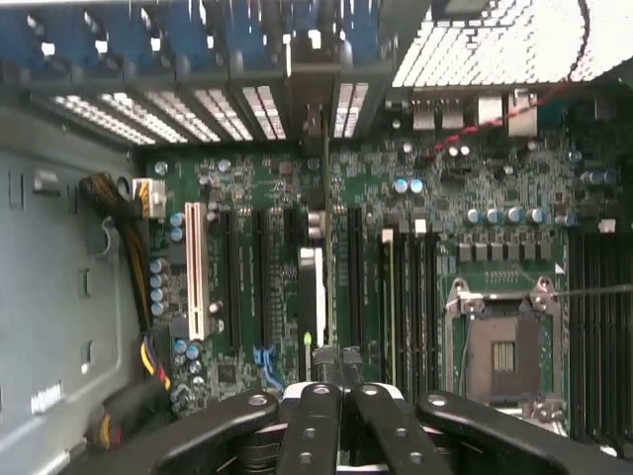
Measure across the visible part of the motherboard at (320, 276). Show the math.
True span ≈ 27.0 cm
Endpoints: (152, 281), (568, 269)
Span in the image = sqrt((568 - 152)^2 + (281 - 269)^2) = 416 px
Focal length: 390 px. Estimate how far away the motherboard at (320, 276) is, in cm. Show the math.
Distance from the camera = focal length * true span / span in the image = 390 * 27.0 / 416 = 25.3 cm
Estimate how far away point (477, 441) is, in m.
0.091
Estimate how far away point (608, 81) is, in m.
0.214
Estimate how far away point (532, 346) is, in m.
0.252
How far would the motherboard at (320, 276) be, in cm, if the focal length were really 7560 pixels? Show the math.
Distance from the camera = focal length * true span / span in the image = 7560 * 27.0 / 416 = 490.7 cm
